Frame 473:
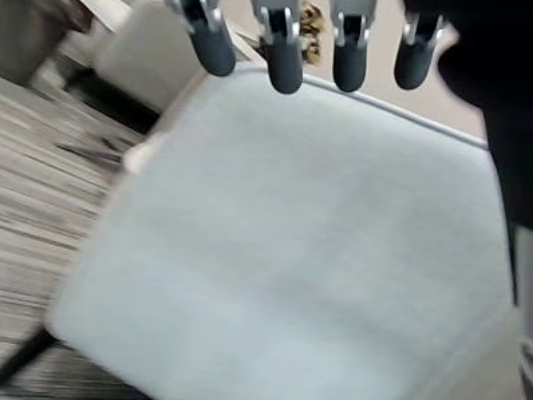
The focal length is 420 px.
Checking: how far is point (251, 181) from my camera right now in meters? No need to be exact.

About 0.41 m.

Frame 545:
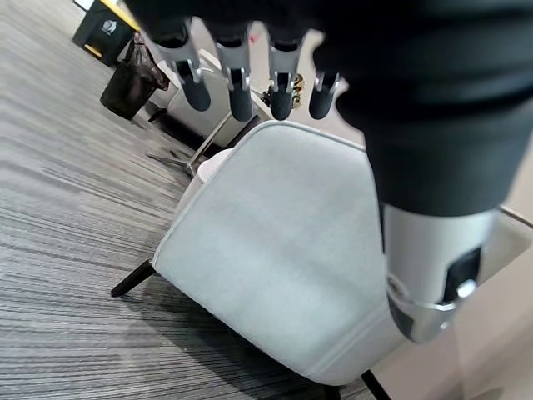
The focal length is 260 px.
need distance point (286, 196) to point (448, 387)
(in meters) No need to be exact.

Estimated: 0.97 m.

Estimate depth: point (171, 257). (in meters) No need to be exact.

Close to 0.47 m.

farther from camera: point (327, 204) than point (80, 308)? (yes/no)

no

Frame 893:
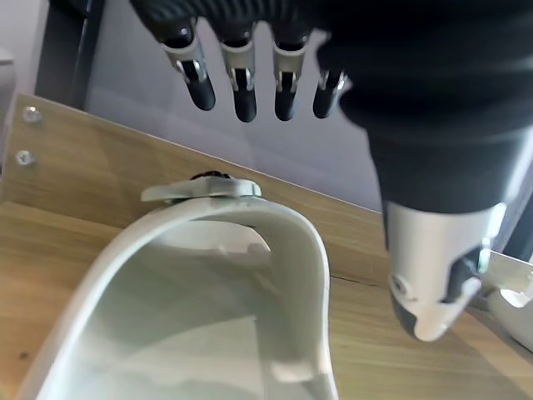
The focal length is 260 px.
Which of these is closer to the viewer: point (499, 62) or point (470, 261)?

Looks like point (499, 62).

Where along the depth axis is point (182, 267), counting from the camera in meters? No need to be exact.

Roughly 0.18 m from the viewpoint.

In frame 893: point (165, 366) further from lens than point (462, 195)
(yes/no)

yes

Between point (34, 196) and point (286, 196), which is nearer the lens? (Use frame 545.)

The closer one is point (286, 196).

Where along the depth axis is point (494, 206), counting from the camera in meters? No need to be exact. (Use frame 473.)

0.38 m, roughly.

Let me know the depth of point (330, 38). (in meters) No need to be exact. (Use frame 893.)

Approximately 0.06 m.

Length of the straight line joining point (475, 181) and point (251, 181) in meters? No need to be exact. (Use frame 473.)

Roughly 0.22 m in a straight line.

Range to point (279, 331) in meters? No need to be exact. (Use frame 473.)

Depth: 0.43 m.

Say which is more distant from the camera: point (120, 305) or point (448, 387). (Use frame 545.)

Looks like point (448, 387).

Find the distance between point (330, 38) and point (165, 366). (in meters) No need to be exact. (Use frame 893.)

I'd say 0.14 m.

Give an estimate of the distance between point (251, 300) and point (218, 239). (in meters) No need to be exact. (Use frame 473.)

Approximately 0.07 m.

